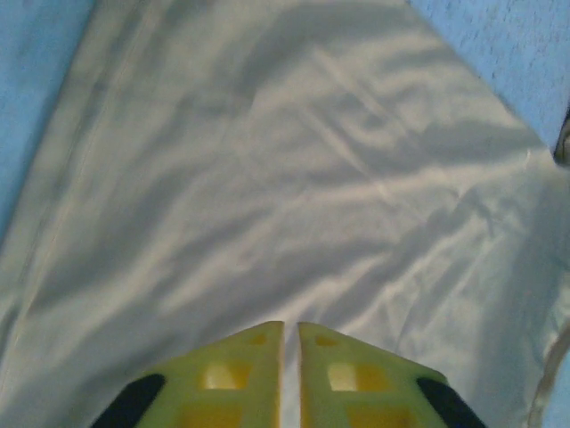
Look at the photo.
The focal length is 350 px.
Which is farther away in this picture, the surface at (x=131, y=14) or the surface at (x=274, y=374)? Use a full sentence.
For the surface at (x=131, y=14) versus the surface at (x=274, y=374), the deeper object is the surface at (x=131, y=14).
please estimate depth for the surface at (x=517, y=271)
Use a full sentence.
Seen from the camera, the surface at (x=517, y=271) lies at a depth of 0.341 m.
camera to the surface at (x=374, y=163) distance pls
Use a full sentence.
From the lens, the surface at (x=374, y=163) is about 0.215 m away.
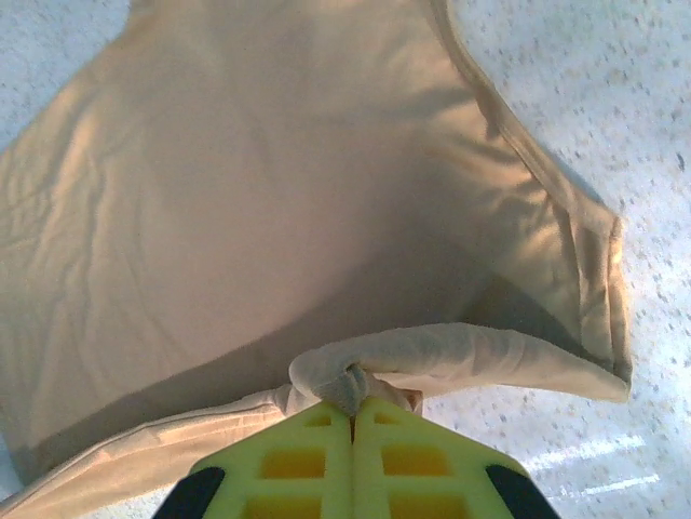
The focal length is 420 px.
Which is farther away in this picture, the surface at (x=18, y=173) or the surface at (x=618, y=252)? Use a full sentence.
For the surface at (x=18, y=173) versus the surface at (x=618, y=252), the deeper object is the surface at (x=18, y=173).
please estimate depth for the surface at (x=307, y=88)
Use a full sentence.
Seen from the camera, the surface at (x=307, y=88) lies at a depth of 0.291 m.
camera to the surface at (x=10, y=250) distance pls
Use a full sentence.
From the lens, the surface at (x=10, y=250) is about 0.428 m away.
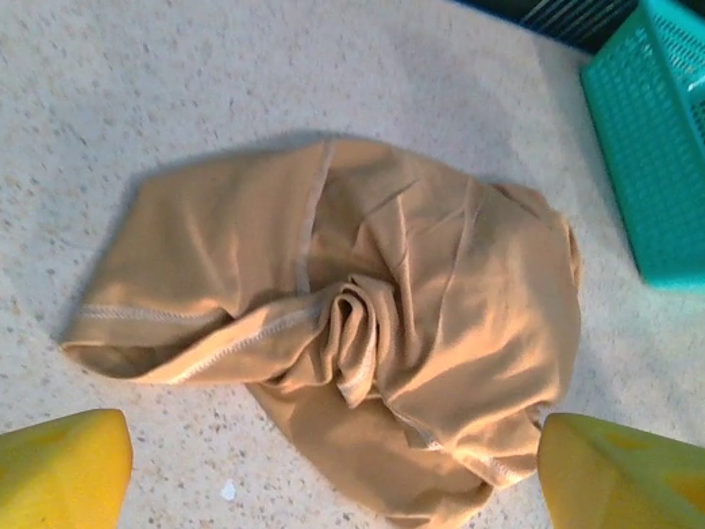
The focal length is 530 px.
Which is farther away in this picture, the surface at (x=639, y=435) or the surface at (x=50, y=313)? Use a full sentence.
For the surface at (x=639, y=435) versus the surface at (x=50, y=313), the deeper object is the surface at (x=50, y=313).
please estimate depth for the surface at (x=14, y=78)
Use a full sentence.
Seen from the camera, the surface at (x=14, y=78) lies at a depth of 0.273 m.
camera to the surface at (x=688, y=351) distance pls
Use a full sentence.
From the lens, the surface at (x=688, y=351) is about 0.576 m away.
